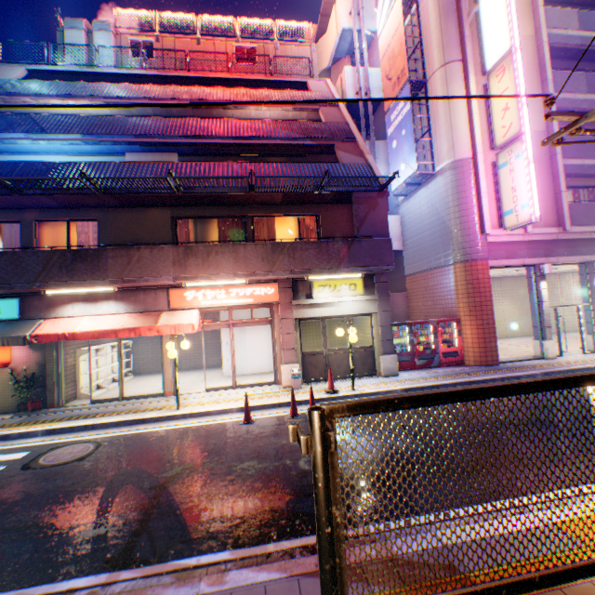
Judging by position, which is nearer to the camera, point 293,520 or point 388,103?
point 293,520

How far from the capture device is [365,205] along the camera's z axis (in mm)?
11430

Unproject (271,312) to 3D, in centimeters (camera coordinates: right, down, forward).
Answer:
(-104, 63, 1213)

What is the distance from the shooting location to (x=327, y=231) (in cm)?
1241

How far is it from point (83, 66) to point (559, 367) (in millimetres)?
26912

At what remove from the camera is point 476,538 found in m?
3.49

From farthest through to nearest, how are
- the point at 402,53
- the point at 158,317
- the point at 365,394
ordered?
the point at 402,53, the point at 158,317, the point at 365,394

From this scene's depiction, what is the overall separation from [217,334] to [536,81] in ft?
66.5

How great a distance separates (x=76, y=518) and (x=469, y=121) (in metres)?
17.9

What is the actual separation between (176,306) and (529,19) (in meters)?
20.7

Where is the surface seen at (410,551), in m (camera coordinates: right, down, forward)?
(1.28, 2.88, 3.37)

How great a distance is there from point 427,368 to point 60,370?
14.4 meters

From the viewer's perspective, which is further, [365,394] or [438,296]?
[438,296]

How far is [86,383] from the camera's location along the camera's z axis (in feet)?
40.5

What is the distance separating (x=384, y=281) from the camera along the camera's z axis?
1220cm

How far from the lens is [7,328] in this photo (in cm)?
1001

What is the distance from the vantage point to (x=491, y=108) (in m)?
12.9

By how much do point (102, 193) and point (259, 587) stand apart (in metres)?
11.2

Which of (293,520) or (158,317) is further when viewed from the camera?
(158,317)

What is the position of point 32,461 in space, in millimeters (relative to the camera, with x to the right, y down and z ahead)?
(-6186, 3824, 6934)

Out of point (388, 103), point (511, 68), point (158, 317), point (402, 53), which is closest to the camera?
point (158, 317)

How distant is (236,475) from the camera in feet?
18.6

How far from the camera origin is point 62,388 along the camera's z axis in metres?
10.9
